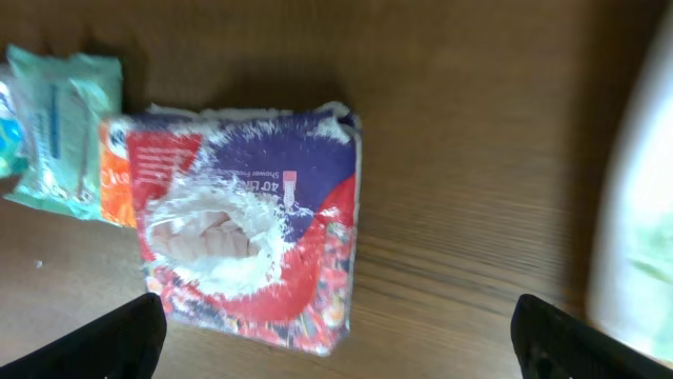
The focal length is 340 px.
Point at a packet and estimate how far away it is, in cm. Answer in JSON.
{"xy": [246, 183], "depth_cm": 15.9}
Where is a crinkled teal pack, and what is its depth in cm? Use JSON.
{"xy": [68, 88], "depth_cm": 22.1}
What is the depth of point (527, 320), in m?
0.080
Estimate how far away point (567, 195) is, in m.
0.171
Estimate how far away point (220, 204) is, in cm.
16.6
